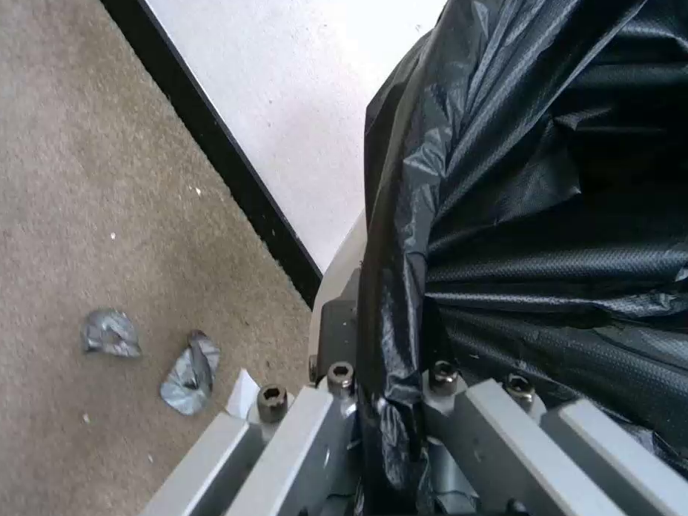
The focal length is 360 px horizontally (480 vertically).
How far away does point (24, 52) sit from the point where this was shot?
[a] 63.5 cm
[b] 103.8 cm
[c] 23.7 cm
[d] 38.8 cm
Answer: [d]
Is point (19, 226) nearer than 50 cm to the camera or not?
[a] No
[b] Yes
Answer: [b]
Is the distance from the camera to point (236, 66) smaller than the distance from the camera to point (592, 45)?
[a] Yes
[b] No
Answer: [b]
